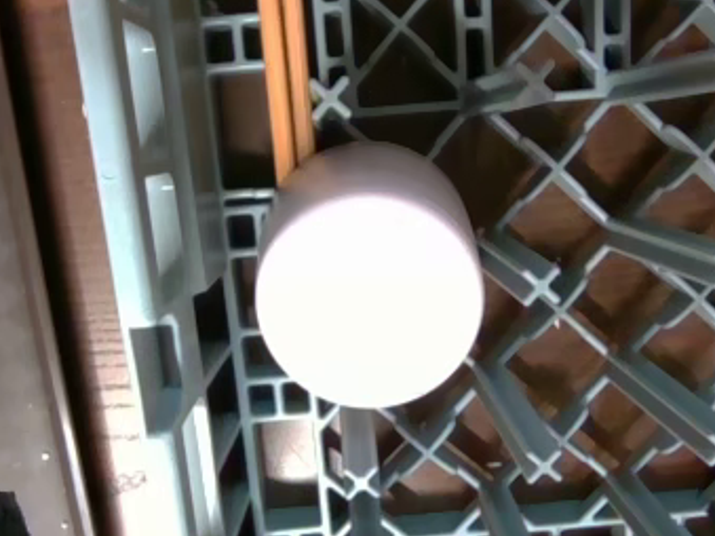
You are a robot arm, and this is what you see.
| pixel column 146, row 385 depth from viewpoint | 18.6 cm |
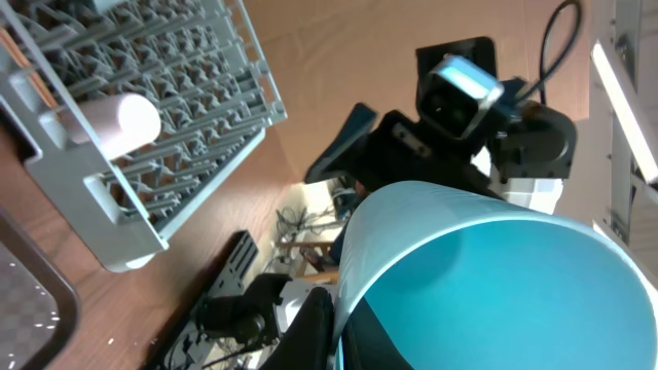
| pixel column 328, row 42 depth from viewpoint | 82.6 cm |
